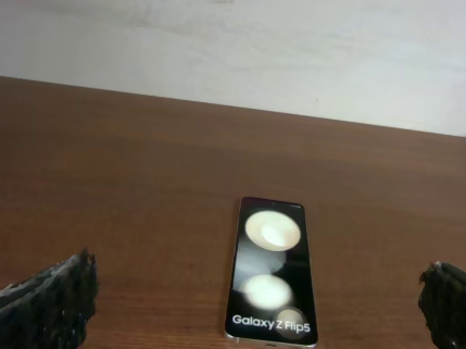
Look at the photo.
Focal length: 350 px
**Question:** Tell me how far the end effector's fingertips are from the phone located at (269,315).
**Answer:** About 204mm.

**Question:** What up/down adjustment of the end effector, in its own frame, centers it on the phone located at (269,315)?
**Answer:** 163mm down.

